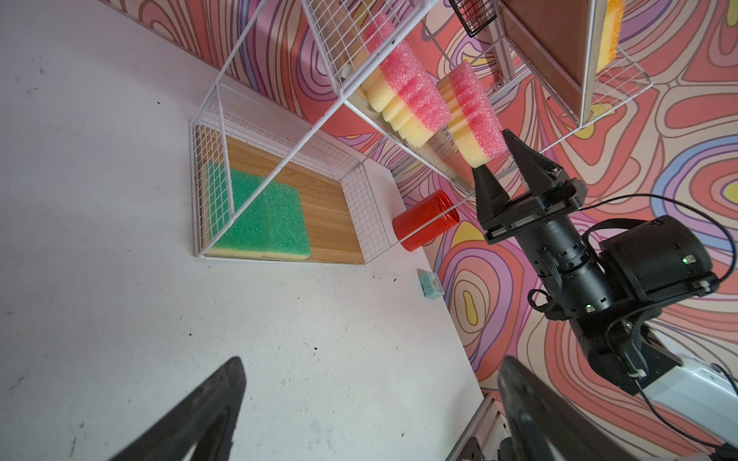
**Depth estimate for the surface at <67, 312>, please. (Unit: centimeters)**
Somewhere near 19.9 cm.

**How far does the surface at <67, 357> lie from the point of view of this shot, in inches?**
The depth is 7.5 in.

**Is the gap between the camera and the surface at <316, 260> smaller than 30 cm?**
No.

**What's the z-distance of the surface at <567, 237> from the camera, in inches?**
Maybe 10.7 in.

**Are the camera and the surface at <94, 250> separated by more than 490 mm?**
No.

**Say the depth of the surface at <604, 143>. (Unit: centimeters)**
About 62.2 cm from the camera.

